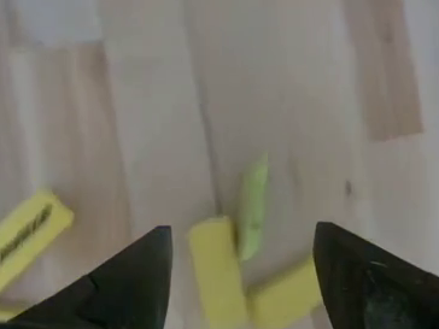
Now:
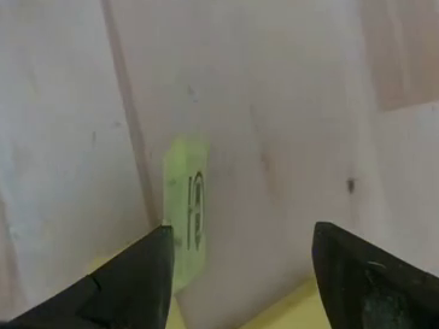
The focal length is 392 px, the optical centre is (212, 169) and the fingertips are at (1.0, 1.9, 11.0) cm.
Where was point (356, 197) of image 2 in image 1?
[352, 198]
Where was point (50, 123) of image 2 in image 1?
[158, 143]
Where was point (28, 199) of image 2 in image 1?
[143, 188]
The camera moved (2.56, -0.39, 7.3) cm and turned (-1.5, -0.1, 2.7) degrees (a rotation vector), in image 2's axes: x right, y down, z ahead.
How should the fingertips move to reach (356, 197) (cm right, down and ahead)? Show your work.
In image 1: (352, 198)
Lens distortion: small
Corrected for the turn = (352, 198) rotated by (1.5, 0.1, -2.7) degrees = (354, 181)
Shift in y = 181 − 197 = -16 px
Pixels from centre = 181 − 169 = 12 px
Depth = (focal length × move down − pixels from centre × move ahead) / shift = (392 × (-0.39) − 12 × 7.3) / (-16) = (-152.88 − 87.6) / (-16) = -240.48 / (-16) = 15.0 cm
Right of the camera = (x − centre x) × depth / focal length = (356 − 212) × 15.0 / 392 = 5.5 cm
Down from the camera = (y − centre y) × depth / focal length = (197 − 169) × 15.0 / 392 = 1.1 cm
From the fingertips = (right, down, depth) − fingertips = (5.5, 1.1, 15.0) − (1.0, 1.9, 11.0) = (4.5, -0.8, 4.0) cm
Is that point where the fingertips would close? no
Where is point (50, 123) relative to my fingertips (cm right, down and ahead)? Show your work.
In image 1: (158, 143)
Lens distortion: small
Corrected for the turn = (158, 143) rotated by (1.5, 0.1, -2.7) degrees = (157, 135)
Shift in x = 157 − 50 = 107 px
Pixels from centre = 157 − 212 = -55 px
Depth = (focal length × move right − pixels from centre × move ahead) / shift = (392 × 2.56 − (-55) × 7.3) / 107 = (1003.52 − (-401.5)) / 107 = 1405.02 / 107 = 13.1 cm
Right of the camera = (x − centre x) × depth / focal length = (50 − 212) × 13.1 / 392 = -5.4 cm
Down from the camera = (y − centre y) × depth / focal length = (123 − 169) × 13.1 / 392 = -1.5 cm
From the fingertips = (right, down, depth) − fingertips = (-5.4, -1.5, 13.1) − (1.0, 1.9, 11.0) = (-6.4, -3.4, 2.1) cm
Is that point where the fingertips would close? no
